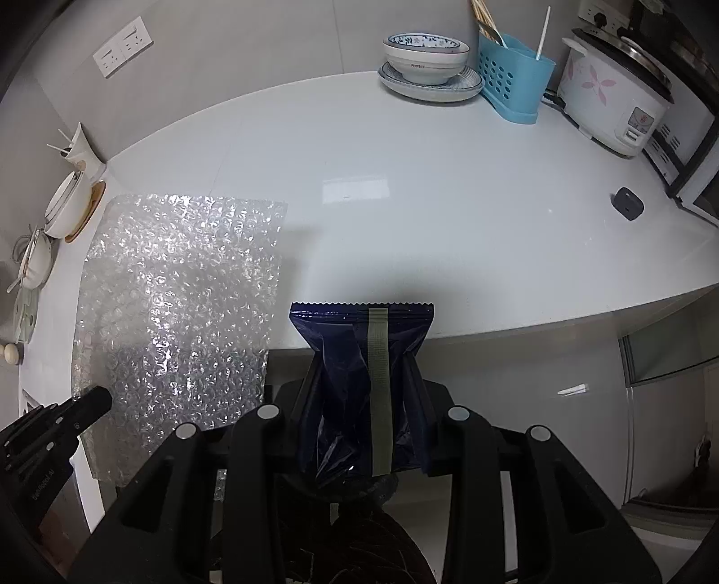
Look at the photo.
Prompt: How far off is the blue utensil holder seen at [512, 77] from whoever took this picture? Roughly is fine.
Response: Roughly 29 cm from the viewpoint.

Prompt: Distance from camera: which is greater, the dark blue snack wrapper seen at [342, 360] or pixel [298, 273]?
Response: Pixel [298, 273] is more distant.

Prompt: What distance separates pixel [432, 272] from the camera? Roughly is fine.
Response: Estimated at 26 cm.

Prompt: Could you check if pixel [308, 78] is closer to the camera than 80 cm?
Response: Yes

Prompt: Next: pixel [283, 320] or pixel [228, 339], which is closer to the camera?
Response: Closer: pixel [228, 339]

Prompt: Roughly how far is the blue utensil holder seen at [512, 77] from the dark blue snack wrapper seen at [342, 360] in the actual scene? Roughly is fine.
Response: Straight line: 47 cm.

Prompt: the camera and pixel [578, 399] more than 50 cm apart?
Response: Yes

